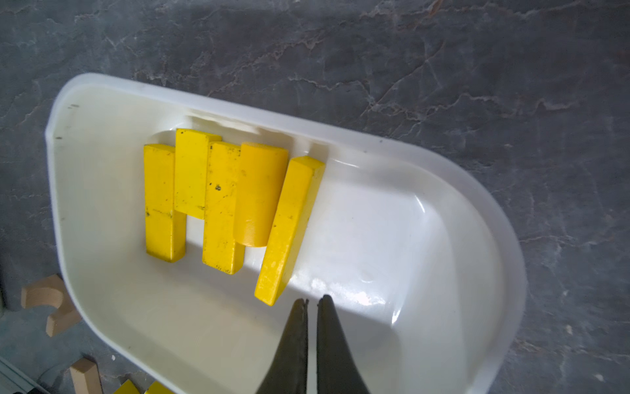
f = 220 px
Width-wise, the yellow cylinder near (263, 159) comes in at 2.8 cm.
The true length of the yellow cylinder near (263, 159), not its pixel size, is 6.0 cm.
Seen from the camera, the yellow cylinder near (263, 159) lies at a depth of 13.0 cm.
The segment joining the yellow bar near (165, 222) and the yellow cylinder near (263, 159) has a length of 11.2 cm.
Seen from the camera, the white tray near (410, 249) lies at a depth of 13.9 cm.
